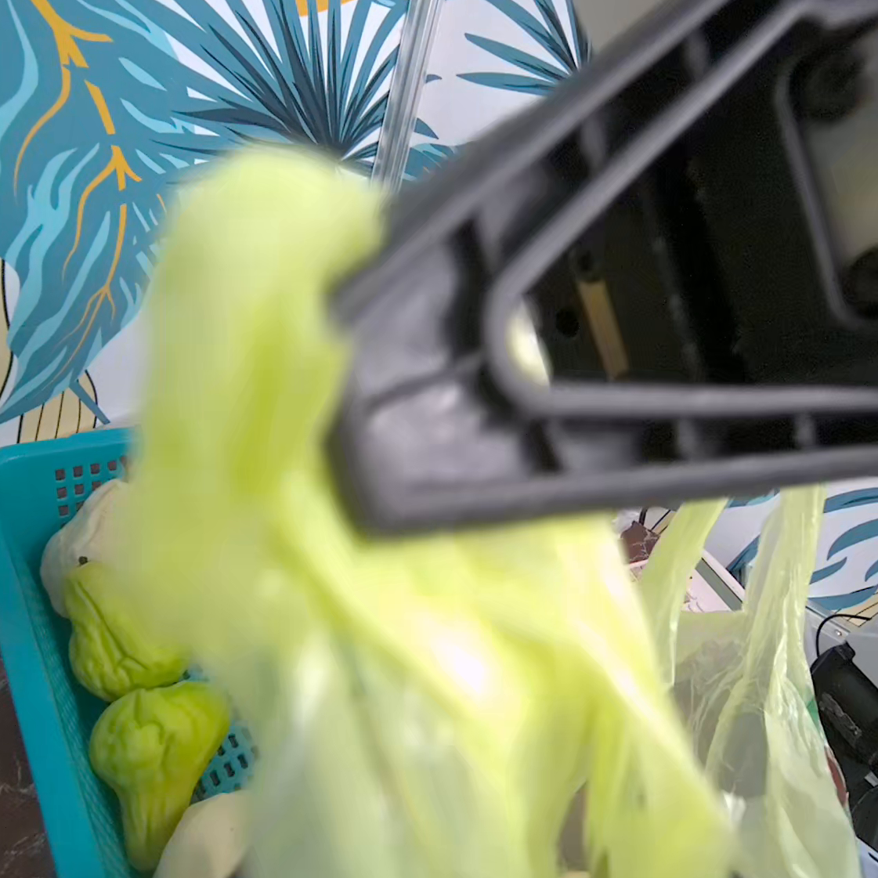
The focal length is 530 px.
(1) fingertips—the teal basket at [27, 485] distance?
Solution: approx. 41.0 cm
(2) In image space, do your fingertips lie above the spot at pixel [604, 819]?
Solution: yes
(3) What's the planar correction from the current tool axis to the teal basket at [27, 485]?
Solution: 31.0 cm to the left, then 10.4 cm down
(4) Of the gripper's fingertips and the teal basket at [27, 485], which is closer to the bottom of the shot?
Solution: the gripper's fingertips
